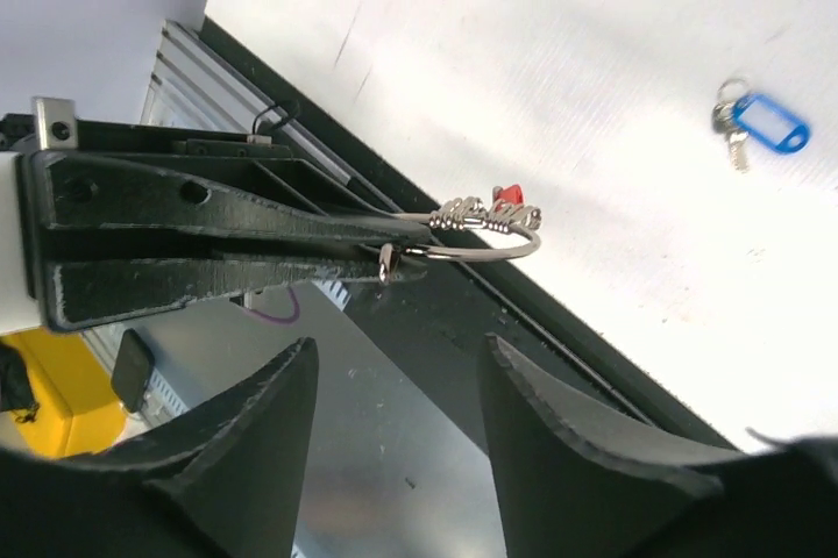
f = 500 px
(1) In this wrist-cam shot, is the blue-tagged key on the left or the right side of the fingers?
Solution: right
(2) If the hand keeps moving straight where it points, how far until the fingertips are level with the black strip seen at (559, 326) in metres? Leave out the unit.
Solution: 0.162
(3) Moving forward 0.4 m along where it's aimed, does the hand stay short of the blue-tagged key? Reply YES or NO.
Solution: NO.
